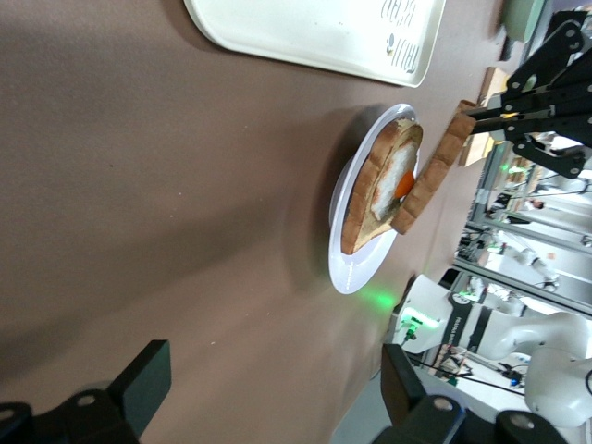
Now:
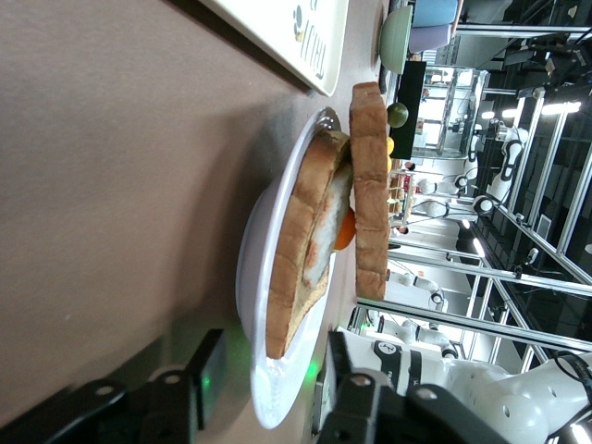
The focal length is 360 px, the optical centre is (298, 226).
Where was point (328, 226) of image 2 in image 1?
[388, 179]
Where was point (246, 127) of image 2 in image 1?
[345, 118]
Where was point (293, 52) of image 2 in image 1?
[384, 64]
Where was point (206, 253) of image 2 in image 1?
[315, 186]
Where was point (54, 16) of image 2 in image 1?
[272, 93]
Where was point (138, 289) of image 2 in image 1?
[284, 196]
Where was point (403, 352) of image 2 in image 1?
[475, 306]
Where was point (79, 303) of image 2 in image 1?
[265, 195]
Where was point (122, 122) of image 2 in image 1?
[287, 125]
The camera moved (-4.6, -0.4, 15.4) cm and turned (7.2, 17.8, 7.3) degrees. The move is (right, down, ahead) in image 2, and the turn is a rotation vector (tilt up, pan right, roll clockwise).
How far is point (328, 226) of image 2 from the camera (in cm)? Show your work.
In image 1: (388, 179)
Lens distortion: small
With the camera's turn undone = (388, 179) rotated by (-7.2, -17.8, -7.3) degrees = (271, 222)
Shift in x = 271 - 328 = -57 px
Pixels from centre = 271 - 298 = -27 px
Depth = (focal length * move right - pixels from centre * move ahead) / shift = (360 * (-4.6) - (-27) * 15.4) / (-57) = (-1656 - (-415.8)) / (-57) = -1240.2 / (-57) = 21.8 cm
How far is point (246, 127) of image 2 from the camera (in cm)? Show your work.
In image 1: (345, 118)
Lens distortion: small
With the camera's turn undone = (345, 118) rotated by (-7.2, -17.8, -7.3) degrees = (221, 167)
Shift in y = 167 - 127 = 40 px
Pixels from centre = 167 - 226 = -59 px
Depth = (focal length * move down - pixels from centre * move ahead) / shift = (360 * (-0.4) - (-59) * 15.4) / 40 = (-144 - (-908.6)) / 40 = 764.6 / 40 = 19.1 cm
